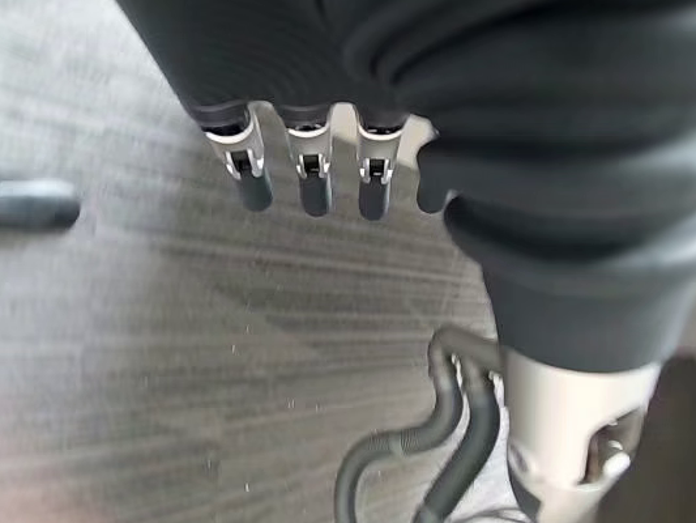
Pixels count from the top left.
For pixel (59,335) and pixel (3,62), whose distance to the camera is larger?
Pixel (59,335)
Where along the depth axis is pixel (261,186), counting from the camera?
0.186 meters
Compute the depth of pixel (323,408) in camera coordinates.
0.805 meters
what's the real distance pixel (261,186) to pixel (3,62)
0.467 meters
Depth reading at pixel (680,456)?
0.234 meters
Tell me the distance between the camera and pixel (107,134).
0.532 meters
